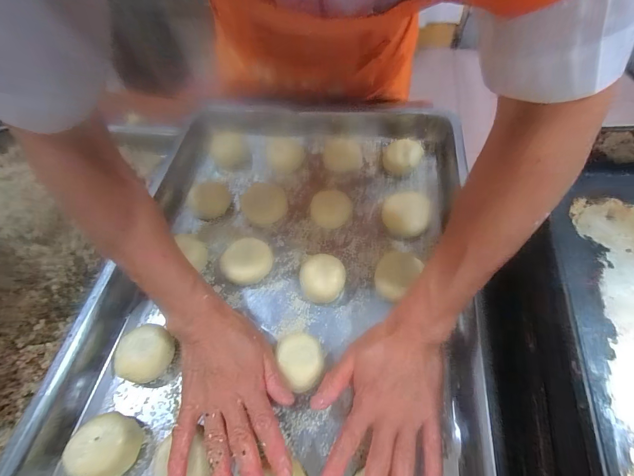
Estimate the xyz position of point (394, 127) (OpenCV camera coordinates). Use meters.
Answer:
(0.120, -0.171, 0.481)

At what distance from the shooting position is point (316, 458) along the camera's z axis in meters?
0.279

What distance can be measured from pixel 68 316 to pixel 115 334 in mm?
95

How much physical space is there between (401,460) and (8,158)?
698 mm

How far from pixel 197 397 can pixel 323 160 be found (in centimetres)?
33.3

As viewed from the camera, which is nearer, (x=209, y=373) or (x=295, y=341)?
(x=209, y=373)

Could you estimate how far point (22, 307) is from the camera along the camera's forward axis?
0.344 meters

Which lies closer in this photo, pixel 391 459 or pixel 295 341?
pixel 391 459

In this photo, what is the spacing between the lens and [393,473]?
24.3 centimetres

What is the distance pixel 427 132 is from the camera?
44.7cm

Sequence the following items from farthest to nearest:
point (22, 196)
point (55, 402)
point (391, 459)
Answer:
1. point (22, 196)
2. point (55, 402)
3. point (391, 459)

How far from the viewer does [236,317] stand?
0.956 feet

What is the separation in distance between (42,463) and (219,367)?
6.50 inches

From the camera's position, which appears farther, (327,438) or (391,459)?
(327,438)

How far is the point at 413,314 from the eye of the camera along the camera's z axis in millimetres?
282

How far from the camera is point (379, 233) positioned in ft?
1.276

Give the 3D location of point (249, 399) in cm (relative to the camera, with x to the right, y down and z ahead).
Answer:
(-5.7, 13.5, 26.1)

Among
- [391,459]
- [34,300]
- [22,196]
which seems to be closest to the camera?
[391,459]

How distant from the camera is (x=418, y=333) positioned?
0.278m

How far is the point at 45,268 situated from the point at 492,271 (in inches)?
19.44

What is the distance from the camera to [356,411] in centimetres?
26.7

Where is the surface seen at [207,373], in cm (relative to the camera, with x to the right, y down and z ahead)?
(-9.6, 11.9, 27.3)

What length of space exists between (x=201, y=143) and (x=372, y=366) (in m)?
0.398
